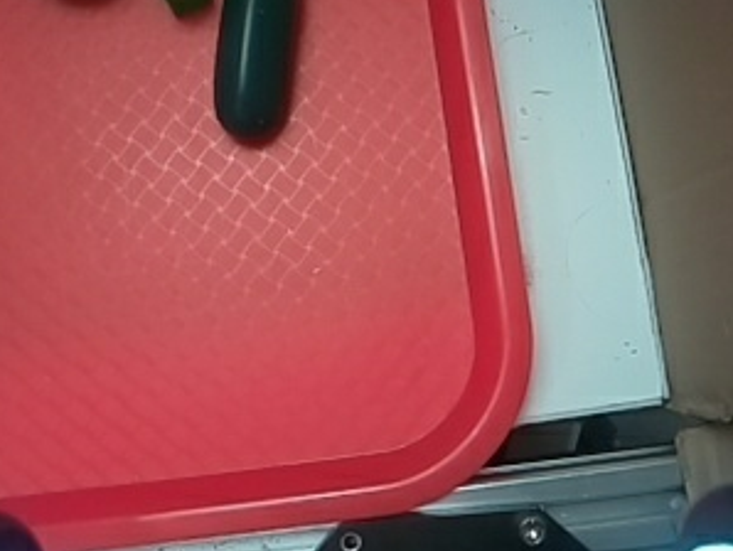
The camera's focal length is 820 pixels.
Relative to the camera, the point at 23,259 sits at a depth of 11.7 inches.
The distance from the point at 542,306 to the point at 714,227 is 2.8 inches.
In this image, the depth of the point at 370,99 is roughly 11.9 inches.
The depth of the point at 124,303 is 11.7 inches.
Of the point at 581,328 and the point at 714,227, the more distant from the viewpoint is the point at 581,328.
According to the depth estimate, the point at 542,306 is 11.8 inches from the camera.
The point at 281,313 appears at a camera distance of 11.7 inches.
